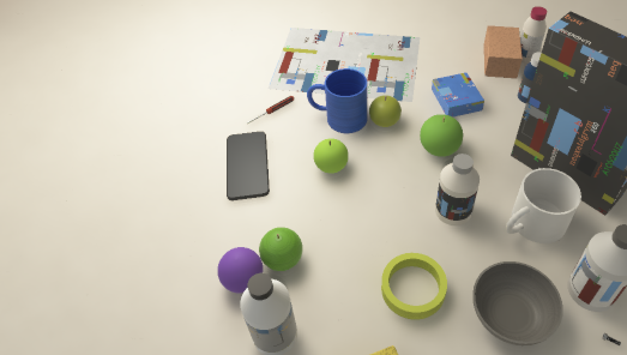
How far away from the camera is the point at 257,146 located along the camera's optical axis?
102.0 cm

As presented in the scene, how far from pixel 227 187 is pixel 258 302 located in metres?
0.317

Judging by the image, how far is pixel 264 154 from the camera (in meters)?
1.008

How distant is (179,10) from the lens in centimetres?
132.6

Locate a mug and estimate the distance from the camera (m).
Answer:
(549, 198), 0.893 m

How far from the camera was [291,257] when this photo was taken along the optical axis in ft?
2.719

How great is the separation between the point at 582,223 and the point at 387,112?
14.95 inches

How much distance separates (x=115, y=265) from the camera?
89.8cm

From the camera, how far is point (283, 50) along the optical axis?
120.2 cm

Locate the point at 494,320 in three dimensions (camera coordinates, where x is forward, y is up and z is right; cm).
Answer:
(78.3, -20.5, 26.0)

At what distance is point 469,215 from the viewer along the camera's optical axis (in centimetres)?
88.1

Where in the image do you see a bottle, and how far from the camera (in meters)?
(532,34), 1.065 meters

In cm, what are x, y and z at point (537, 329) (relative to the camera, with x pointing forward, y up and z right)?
(76.4, -21.2, 31.5)

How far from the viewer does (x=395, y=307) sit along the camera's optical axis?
2.608ft
